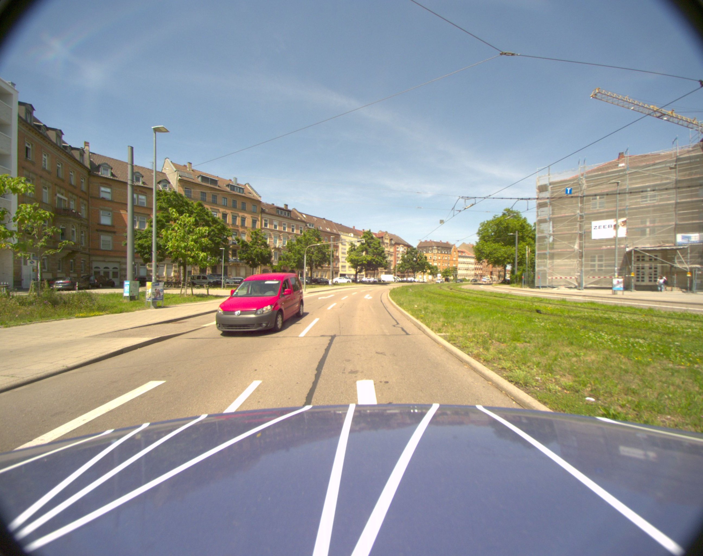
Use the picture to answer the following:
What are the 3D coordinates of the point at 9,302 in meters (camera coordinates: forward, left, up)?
(8.70, 12.10, -0.77)

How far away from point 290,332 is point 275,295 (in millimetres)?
1549

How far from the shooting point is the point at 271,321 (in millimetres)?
6979

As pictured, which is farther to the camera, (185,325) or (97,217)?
(97,217)

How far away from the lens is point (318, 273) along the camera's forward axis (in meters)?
69.9

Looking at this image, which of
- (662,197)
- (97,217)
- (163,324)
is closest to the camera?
(163,324)

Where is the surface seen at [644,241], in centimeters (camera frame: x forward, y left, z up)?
(2526, -2978, 398)

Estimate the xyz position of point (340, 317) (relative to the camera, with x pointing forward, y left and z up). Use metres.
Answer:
(10.77, 0.53, -1.58)

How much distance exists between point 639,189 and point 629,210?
2.14m

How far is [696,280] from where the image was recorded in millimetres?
22454

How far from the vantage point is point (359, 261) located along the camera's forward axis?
55.5m

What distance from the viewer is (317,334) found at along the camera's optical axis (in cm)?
766

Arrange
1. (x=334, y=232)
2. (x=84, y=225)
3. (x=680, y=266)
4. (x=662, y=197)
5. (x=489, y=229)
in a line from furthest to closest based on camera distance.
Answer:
(x=334, y=232), (x=489, y=229), (x=84, y=225), (x=662, y=197), (x=680, y=266)

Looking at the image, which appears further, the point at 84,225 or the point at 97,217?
the point at 97,217

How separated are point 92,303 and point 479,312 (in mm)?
15686

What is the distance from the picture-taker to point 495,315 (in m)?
9.23

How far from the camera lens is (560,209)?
29338 millimetres

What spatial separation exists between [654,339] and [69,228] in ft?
154

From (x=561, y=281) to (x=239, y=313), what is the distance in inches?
1412

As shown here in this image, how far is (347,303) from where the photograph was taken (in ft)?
52.8

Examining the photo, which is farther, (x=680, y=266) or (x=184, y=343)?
(x=680, y=266)

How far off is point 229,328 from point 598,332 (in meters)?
9.97

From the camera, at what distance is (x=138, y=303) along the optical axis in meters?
14.2
